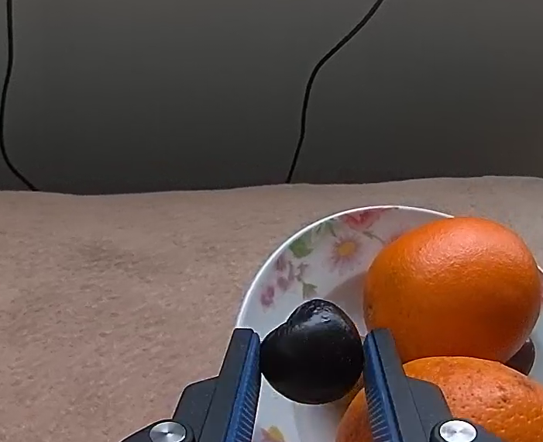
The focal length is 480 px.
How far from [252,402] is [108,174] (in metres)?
0.311

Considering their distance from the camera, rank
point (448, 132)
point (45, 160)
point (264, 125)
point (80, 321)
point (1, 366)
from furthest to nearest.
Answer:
point (448, 132) > point (264, 125) > point (45, 160) > point (80, 321) > point (1, 366)

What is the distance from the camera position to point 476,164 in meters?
0.532

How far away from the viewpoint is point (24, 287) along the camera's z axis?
0.564ft

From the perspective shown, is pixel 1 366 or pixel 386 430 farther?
pixel 1 366

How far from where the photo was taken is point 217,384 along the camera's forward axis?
9.6 cm

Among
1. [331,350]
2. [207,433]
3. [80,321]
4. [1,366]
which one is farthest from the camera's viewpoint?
[80,321]

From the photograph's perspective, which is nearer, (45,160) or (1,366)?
(1,366)

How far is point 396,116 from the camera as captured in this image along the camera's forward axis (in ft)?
1.405

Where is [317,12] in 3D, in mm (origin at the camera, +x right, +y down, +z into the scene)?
(32, -152, 324)

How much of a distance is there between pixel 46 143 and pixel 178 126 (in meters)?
0.105

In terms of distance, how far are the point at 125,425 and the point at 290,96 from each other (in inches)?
11.37

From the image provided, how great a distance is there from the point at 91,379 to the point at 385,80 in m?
0.337

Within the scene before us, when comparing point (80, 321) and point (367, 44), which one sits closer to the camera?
point (80, 321)

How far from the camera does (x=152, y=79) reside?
0.324m

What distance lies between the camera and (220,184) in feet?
1.384

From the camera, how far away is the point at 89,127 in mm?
334

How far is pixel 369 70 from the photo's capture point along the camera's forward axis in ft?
1.242

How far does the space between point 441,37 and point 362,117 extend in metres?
0.103

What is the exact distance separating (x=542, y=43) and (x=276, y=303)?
16.76 inches

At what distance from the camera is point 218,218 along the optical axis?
227 millimetres

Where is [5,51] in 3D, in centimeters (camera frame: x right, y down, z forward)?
(-17.9, -11.1, 26.8)

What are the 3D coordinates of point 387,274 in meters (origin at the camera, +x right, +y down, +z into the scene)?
(0.041, 0.019, 0.165)
